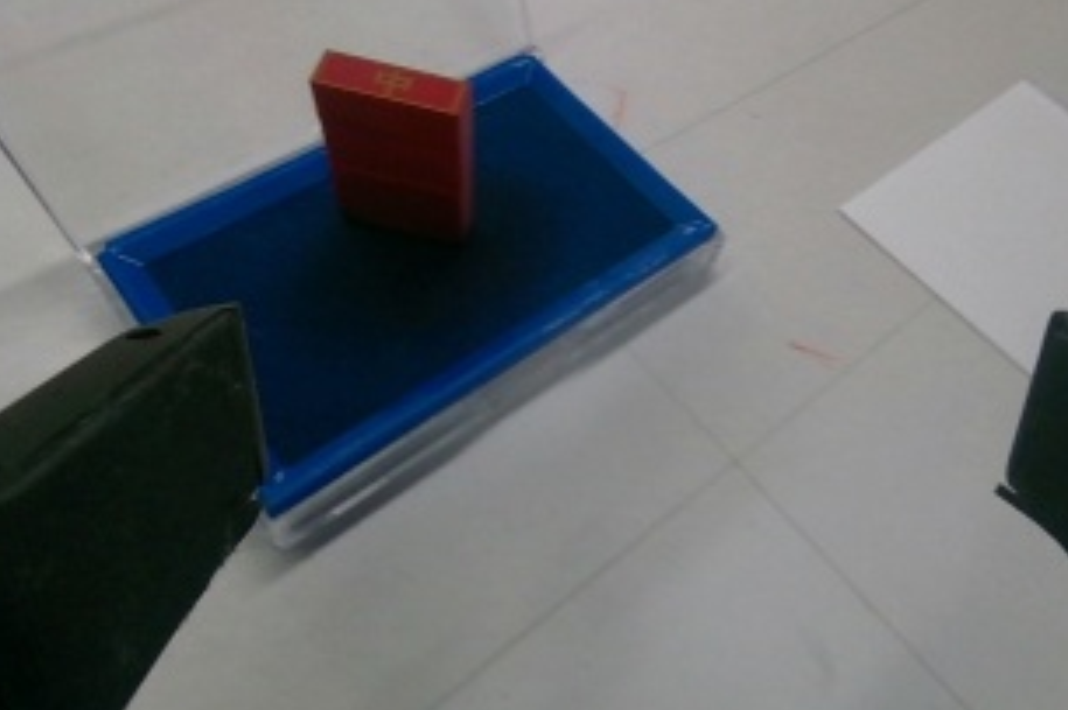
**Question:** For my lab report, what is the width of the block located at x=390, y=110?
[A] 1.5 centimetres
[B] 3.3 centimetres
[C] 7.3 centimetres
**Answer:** [B] 3.3 centimetres

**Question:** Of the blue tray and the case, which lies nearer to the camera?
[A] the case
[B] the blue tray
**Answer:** [B] the blue tray

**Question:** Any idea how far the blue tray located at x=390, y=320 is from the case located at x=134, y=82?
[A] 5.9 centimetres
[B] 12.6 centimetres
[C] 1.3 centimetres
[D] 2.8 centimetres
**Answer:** [B] 12.6 centimetres

